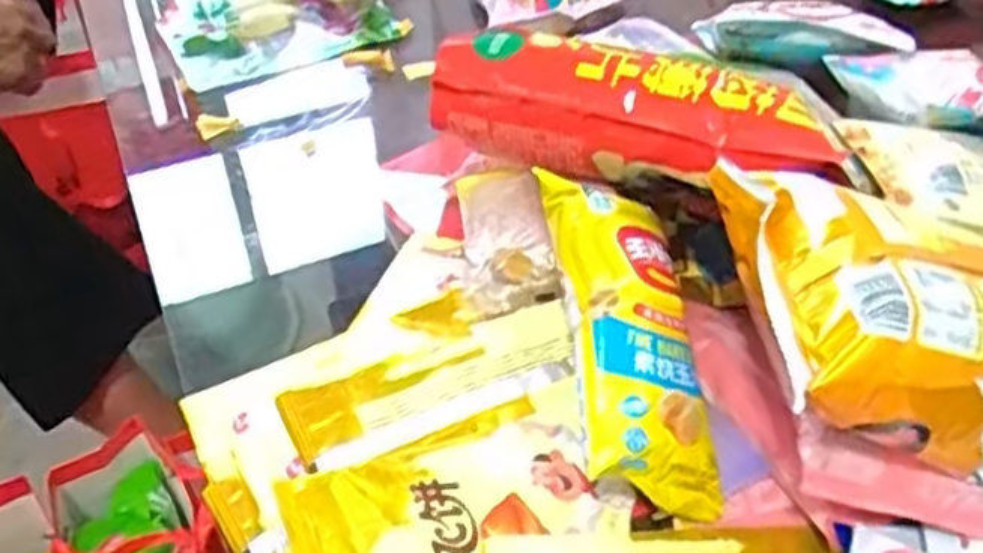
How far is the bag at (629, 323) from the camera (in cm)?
41.8
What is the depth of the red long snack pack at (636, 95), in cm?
49.5
